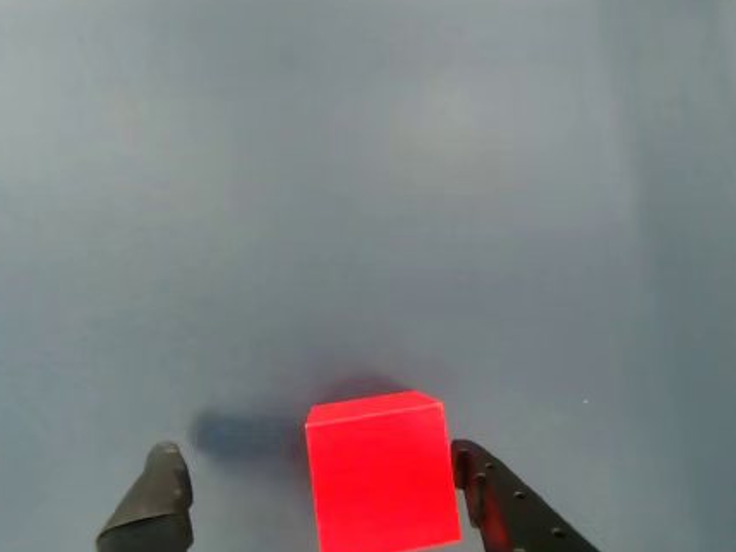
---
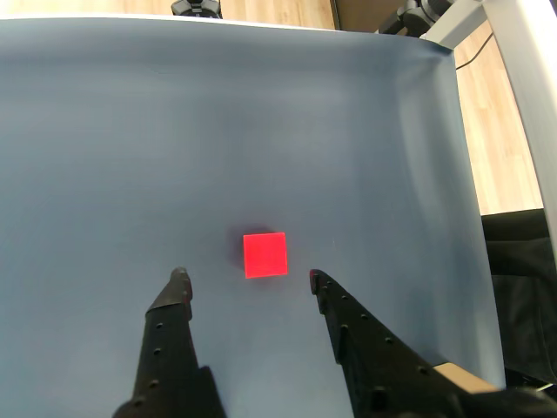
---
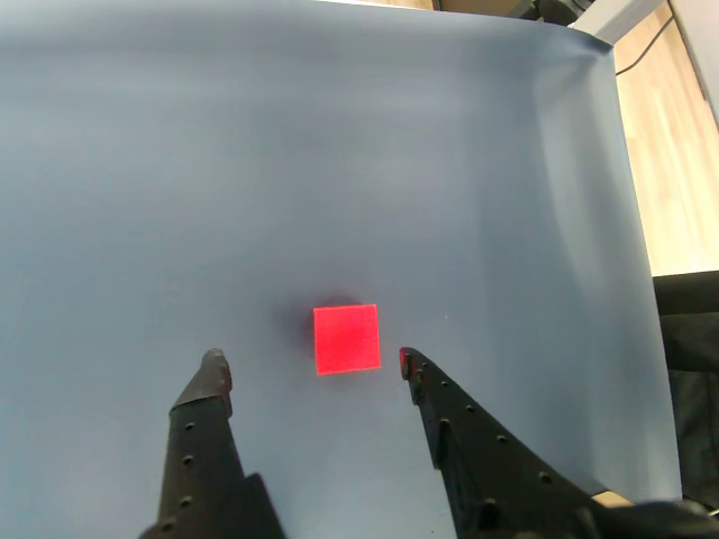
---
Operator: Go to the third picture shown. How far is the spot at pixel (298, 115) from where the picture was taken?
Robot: About 214 mm.
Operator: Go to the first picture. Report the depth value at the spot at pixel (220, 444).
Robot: About 145 mm.
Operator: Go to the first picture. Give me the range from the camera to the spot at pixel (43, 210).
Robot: About 146 mm.
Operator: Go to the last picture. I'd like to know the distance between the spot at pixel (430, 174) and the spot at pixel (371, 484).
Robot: About 232 mm.
